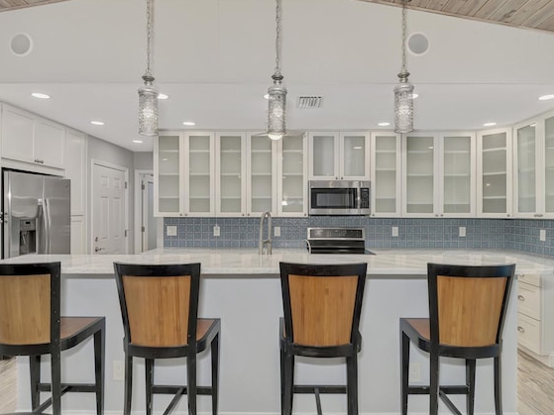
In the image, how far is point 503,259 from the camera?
6.85ft

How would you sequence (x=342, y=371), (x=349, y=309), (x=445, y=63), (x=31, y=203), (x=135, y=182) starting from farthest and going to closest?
(x=135, y=182), (x=31, y=203), (x=445, y=63), (x=342, y=371), (x=349, y=309)

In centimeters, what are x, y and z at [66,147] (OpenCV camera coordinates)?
(-239, -69, 409)

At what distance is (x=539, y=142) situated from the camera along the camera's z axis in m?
3.45

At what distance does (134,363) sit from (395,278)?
167 centimetres

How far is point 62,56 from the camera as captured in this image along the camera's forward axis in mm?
2620

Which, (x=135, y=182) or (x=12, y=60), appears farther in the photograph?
(x=135, y=182)

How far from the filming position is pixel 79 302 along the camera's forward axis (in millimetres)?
2194

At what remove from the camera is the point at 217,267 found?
1.85 metres

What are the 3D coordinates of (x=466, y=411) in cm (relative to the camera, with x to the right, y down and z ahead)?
(114, 122, 210)

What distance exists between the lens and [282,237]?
14.6 ft

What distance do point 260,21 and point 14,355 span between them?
248cm

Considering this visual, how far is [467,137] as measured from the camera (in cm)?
420

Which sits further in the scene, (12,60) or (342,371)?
(12,60)

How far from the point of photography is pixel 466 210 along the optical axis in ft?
13.7

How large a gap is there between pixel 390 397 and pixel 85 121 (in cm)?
379

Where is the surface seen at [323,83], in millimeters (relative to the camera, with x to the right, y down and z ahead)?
(342, -906, 2594)

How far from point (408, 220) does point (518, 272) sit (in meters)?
2.70

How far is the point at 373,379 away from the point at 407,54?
88.1 inches

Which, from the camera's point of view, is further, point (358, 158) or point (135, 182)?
point (135, 182)

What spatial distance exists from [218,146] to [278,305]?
2.57m

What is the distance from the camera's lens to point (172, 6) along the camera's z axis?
2571 mm

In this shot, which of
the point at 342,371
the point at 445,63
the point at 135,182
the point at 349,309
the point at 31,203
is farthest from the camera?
the point at 135,182
